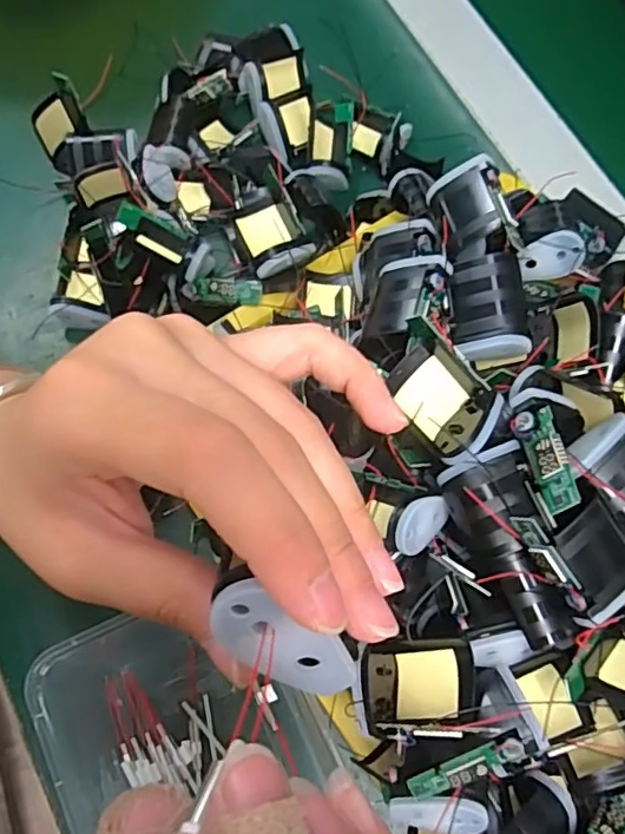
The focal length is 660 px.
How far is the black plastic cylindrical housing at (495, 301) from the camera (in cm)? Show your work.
Endpoints: (498, 251), (498, 364)
Real size ≈ 5.1 cm
Size in the image = 364 - 251 = 113 px
Depth = focal length · real size / size in the image = 660 · 5.1 / 113 = 29.8 cm
